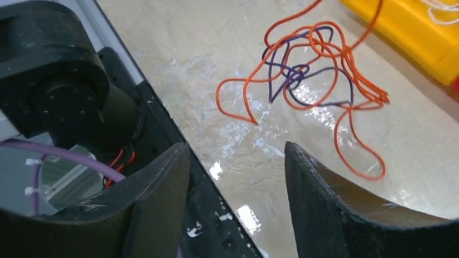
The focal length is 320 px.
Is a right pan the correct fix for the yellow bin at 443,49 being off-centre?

yes

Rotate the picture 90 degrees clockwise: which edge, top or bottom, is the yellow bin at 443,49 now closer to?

bottom

